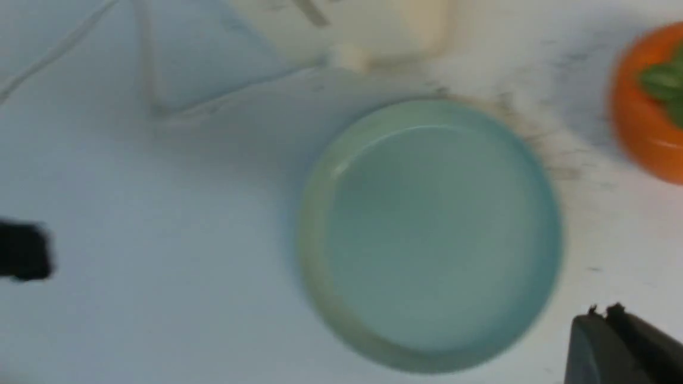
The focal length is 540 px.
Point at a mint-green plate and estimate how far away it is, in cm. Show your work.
Pixel: (430, 224)
Opposite edges: (430, 100), (430, 372)
Span in the image = 372 − 100 = 272 px
True span ≈ 19.3 cm
Distance = focal length × true span / span in the image = 540 × 19.3 / 272 = 38.3 cm
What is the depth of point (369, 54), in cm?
37.5
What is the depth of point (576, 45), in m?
0.38
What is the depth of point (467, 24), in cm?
42.0
